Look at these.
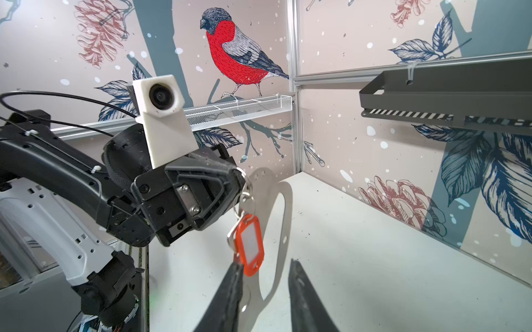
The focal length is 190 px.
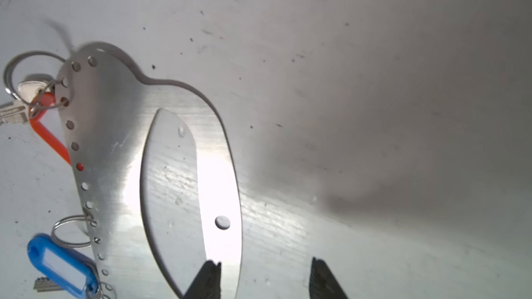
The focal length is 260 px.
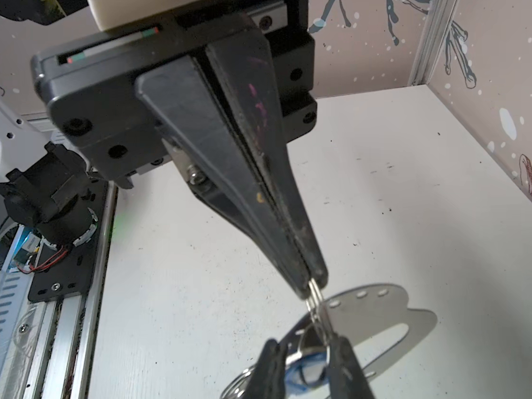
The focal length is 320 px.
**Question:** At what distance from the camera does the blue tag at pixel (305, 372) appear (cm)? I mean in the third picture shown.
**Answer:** about 10.1cm

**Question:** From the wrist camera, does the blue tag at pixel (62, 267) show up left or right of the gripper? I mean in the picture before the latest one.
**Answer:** left

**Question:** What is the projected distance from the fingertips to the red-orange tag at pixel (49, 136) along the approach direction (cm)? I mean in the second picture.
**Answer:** about 5.6cm

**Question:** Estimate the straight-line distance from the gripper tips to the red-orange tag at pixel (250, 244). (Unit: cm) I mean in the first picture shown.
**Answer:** about 3.9cm

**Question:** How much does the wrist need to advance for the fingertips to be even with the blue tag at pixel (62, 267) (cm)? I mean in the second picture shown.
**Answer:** about 4.3cm

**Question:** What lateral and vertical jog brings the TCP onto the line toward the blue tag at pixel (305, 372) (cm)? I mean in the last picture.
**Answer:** 0.1cm right and 1.2cm down

